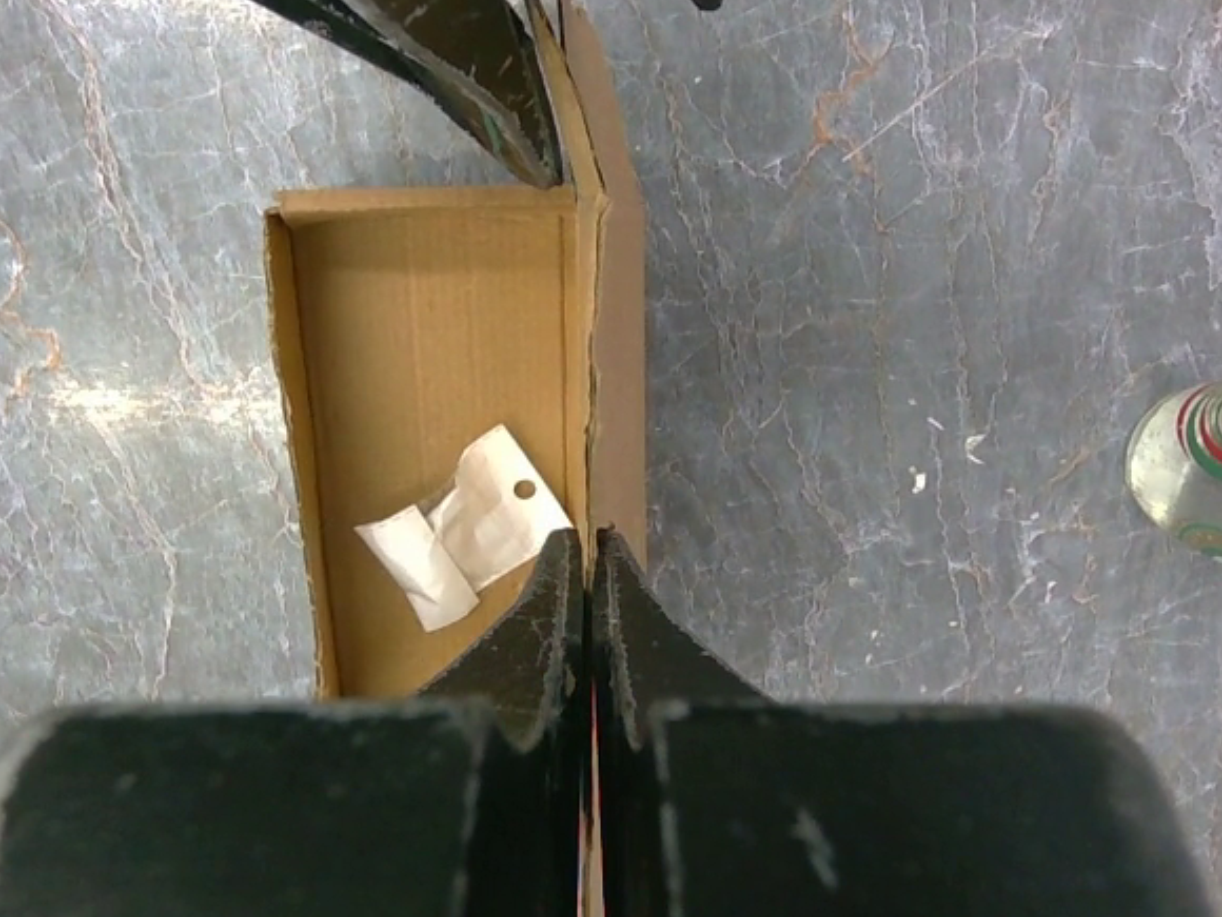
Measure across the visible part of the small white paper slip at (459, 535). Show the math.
Actual size ≈ 6.2 cm
Opposite edges: (398, 580), (541, 476)
Apparent size = √((541 − 398)² + (580 − 476)²) = 177 px
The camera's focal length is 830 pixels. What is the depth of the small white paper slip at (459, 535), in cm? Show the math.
Distance from the camera = focal length × actual size / apparent size = 830 × 6.2 / 177 = 29.1 cm
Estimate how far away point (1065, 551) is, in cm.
32.7
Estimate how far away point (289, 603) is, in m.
0.304
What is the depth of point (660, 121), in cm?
27.4
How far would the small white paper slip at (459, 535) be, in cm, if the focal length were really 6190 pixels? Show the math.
Distance from the camera = focal length × actual size / apparent size = 6190 × 6.2 / 177 = 216.8 cm
